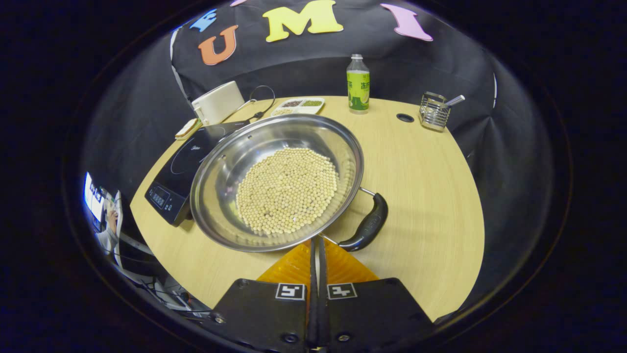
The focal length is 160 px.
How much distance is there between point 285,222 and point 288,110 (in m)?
0.411

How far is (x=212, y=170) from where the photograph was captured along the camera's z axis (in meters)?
0.247

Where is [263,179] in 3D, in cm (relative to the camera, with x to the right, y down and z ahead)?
(-9.0, -0.2, 26.6)

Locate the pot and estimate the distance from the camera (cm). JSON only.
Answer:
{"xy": [277, 182], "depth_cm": 25.8}

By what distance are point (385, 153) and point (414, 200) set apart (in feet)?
0.420

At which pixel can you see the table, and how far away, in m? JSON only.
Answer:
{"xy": [426, 196], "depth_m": 0.219}

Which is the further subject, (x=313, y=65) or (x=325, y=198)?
(x=313, y=65)

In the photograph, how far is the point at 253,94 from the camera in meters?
0.685

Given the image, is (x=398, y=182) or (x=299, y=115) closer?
(x=398, y=182)

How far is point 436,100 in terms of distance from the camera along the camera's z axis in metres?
0.320

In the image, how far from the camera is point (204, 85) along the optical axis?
620 millimetres

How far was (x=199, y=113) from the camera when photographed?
17.83 inches

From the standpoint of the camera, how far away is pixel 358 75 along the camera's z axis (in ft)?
1.016

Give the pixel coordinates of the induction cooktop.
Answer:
(179, 169)

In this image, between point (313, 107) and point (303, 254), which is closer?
point (303, 254)

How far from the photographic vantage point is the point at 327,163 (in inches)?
10.32

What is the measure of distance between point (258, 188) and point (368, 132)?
0.285m

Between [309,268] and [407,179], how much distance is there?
9.43 inches

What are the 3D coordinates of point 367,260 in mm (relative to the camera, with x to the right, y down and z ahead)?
(68, 119, 176)

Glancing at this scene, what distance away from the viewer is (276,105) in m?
0.545
